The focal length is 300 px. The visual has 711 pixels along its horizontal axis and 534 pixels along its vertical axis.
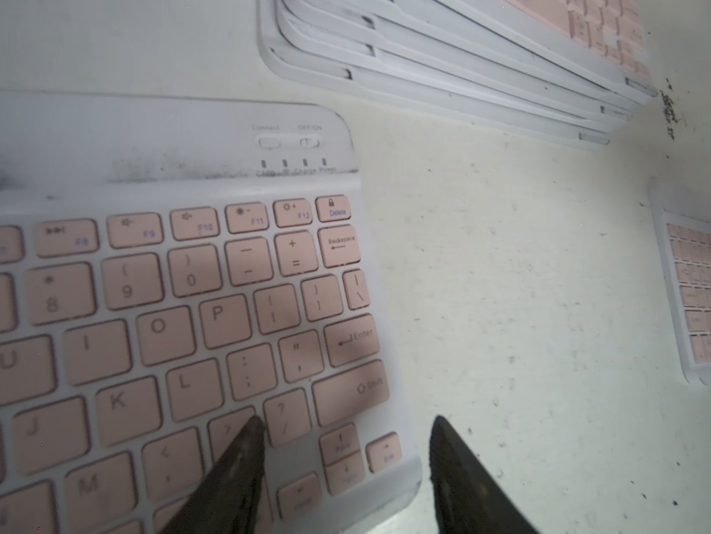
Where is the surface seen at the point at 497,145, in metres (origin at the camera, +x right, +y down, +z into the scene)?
(0.081, -0.065, 0.173)

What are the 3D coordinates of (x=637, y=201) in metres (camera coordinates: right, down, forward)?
(0.215, -0.047, 0.234)

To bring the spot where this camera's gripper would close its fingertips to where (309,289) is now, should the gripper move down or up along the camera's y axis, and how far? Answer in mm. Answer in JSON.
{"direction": "up", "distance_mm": 42}

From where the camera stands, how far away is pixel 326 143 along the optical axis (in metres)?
0.12

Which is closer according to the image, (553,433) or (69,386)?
(69,386)

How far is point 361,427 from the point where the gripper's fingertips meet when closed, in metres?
0.01

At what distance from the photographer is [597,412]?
0.17 metres

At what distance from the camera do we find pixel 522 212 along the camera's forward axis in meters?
0.17

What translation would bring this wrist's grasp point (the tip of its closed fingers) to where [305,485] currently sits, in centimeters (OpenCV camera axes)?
(-1.2, 1.4, -0.4)

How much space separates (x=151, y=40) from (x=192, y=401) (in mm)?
113

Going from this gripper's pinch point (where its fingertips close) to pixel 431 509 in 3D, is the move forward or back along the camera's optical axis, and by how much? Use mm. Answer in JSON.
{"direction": "forward", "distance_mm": 27}

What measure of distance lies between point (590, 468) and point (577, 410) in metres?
0.03

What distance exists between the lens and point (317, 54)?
12.3cm

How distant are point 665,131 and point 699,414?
22.5 cm

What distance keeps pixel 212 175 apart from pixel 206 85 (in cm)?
3.7

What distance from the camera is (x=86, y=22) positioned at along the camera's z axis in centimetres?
9.0

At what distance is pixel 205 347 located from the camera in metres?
0.09

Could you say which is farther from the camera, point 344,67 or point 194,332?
point 344,67

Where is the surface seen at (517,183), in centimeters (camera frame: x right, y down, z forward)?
(9.4, -4.5, 17.6)

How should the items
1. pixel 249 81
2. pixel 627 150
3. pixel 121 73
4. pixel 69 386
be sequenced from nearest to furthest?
pixel 69 386 → pixel 121 73 → pixel 249 81 → pixel 627 150

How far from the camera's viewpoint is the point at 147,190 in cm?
8.7

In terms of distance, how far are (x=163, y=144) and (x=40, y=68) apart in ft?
0.12

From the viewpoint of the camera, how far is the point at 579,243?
0.19 metres

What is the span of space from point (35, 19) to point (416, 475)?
18.4 centimetres

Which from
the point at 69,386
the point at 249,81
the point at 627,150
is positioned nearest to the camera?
the point at 69,386

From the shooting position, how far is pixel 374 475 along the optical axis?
0.10m

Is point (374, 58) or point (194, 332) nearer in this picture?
point (194, 332)
